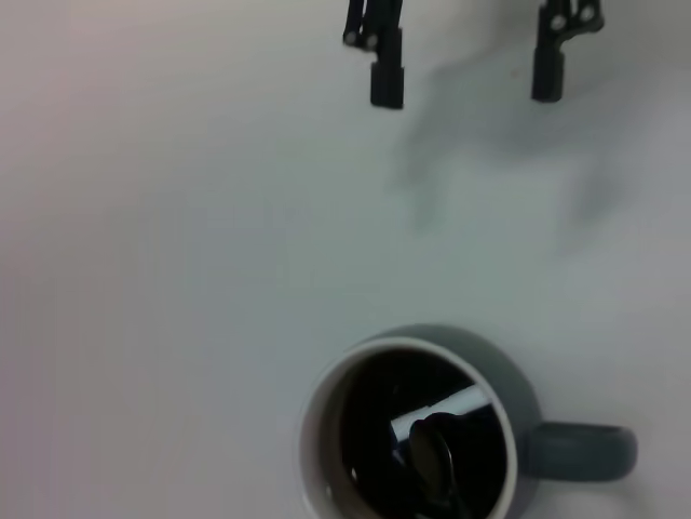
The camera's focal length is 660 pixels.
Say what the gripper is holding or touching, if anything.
Nothing
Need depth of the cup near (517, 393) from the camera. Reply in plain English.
The scene depth at the cup near (517, 393) is 10.4 inches.
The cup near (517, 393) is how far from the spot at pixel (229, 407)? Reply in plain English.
distance from the spot at pixel (229, 407) to the cup near (517, 393) is roughly 5.3 inches
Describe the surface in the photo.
It is a plain, smooth, pale surface with soft shadows on it.
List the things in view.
A mug of dark liquid and two black gripper fingers
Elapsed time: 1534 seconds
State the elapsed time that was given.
1534 seconds
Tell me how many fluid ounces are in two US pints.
There are 32 US fluid ounces in two US pints.
